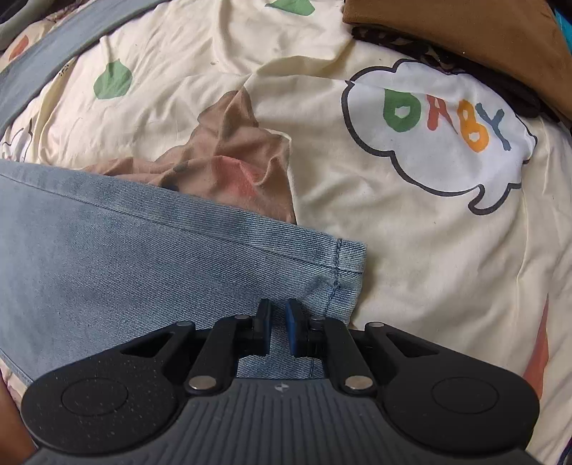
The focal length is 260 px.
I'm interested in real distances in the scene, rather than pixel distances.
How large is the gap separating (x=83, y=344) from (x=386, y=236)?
0.236 meters

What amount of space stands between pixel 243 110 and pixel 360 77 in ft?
0.297

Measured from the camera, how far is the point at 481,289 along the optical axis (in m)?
0.131

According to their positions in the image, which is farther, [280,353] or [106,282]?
[106,282]

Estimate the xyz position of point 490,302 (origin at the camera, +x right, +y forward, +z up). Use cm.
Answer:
(13.7, 13.2, -4.1)

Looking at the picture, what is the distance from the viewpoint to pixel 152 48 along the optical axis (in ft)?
0.666

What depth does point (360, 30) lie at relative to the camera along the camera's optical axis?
15.7 centimetres

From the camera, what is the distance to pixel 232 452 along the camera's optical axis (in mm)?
35

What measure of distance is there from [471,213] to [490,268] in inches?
1.48

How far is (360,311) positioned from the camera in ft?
0.465

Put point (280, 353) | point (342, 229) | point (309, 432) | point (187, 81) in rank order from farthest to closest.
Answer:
1. point (187, 81)
2. point (342, 229)
3. point (280, 353)
4. point (309, 432)

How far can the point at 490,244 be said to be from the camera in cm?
13.1

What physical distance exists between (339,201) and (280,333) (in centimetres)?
8.0

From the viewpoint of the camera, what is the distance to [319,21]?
17.9 centimetres

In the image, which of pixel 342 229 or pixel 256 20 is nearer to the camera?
pixel 342 229

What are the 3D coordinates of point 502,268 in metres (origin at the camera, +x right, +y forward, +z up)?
(0.147, 0.131, -0.020)

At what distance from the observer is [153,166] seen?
168mm

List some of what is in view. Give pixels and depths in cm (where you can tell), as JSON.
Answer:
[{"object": "brown garment", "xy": [465, 32]}, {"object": "pant leg", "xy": [143, 250], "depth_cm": 15.5}, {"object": "cream sheet", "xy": [428, 267], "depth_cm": 13.9}, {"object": "stitched hem", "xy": [349, 264], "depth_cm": 14.0}]
